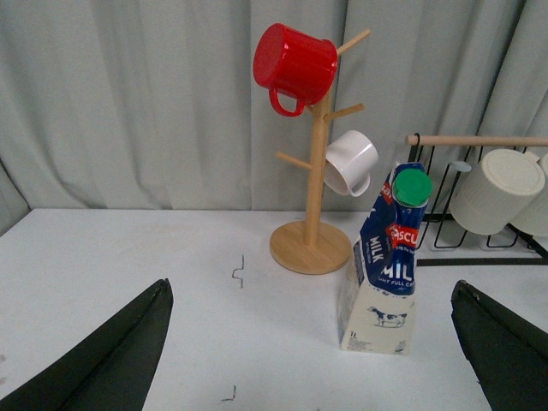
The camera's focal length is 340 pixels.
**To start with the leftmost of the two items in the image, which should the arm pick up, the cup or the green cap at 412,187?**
The cup.

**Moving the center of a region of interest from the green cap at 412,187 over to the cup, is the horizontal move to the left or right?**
Left.

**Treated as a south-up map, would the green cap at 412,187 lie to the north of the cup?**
Yes.

